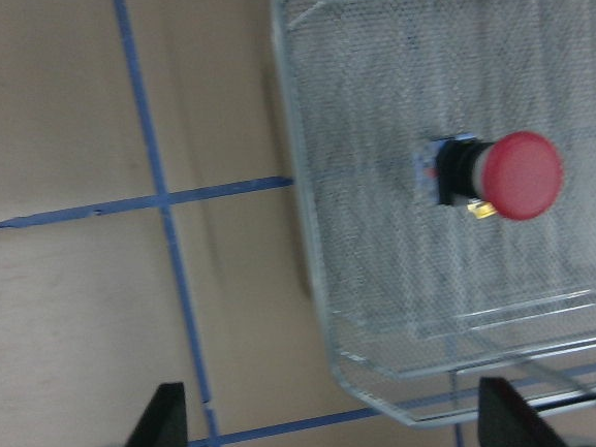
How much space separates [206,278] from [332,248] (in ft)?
0.386

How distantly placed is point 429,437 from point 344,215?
0.252m

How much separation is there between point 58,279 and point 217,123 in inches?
7.80

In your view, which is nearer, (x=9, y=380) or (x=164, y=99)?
(x=164, y=99)

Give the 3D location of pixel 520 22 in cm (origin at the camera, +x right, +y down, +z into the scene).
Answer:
(18.7, -17.0, 40.4)

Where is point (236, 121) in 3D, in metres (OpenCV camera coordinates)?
(-0.053, -0.088, 0.412)

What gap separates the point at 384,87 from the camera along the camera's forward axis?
1.313ft

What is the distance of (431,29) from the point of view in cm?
39.6

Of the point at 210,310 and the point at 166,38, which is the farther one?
the point at 210,310

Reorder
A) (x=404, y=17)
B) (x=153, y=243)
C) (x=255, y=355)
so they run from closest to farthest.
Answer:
(x=404, y=17) < (x=153, y=243) < (x=255, y=355)

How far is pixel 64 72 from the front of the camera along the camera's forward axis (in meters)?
0.392

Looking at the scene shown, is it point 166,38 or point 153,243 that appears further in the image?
point 153,243

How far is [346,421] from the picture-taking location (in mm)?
479

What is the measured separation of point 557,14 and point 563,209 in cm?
16.9

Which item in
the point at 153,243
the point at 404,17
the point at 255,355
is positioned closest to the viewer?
the point at 404,17

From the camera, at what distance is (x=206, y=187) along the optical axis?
0.421m

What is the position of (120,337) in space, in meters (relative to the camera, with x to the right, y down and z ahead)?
(-0.163, 0.104, 0.441)

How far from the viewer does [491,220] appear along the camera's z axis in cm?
43.2

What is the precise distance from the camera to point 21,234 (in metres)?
0.415

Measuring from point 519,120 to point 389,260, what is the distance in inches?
6.50

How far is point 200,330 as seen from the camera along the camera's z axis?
44.7 centimetres

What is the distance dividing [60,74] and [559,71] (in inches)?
16.63

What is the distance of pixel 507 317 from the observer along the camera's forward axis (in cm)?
46.0
